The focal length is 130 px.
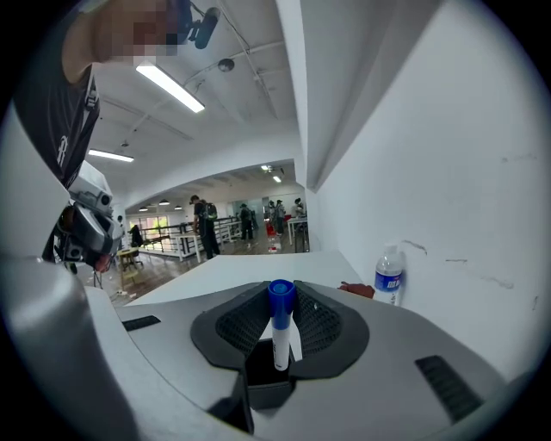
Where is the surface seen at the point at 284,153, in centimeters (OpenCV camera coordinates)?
(11.8, -126.8, 237.2)

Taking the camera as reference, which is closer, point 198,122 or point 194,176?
point 198,122

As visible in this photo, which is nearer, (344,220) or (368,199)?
(368,199)

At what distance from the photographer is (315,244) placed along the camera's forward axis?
2461 mm

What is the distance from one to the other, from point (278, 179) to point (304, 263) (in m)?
3.80

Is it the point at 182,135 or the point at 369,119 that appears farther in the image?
the point at 182,135

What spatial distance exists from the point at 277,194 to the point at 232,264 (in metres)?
3.71

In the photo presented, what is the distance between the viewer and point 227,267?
0.77 m

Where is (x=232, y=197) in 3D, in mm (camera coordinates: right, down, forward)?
(-1639, -762, 4491)

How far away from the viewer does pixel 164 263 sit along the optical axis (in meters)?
2.73

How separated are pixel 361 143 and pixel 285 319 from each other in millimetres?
514

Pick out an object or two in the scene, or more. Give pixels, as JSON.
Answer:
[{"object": "pen", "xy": [278, 344]}]

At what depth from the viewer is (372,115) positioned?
24.9cm

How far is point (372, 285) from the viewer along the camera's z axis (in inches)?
14.35

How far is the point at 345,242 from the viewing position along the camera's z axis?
0.70m

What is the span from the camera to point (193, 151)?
2755mm

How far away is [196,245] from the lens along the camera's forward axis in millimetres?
2715

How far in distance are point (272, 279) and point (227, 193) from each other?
14.708 ft
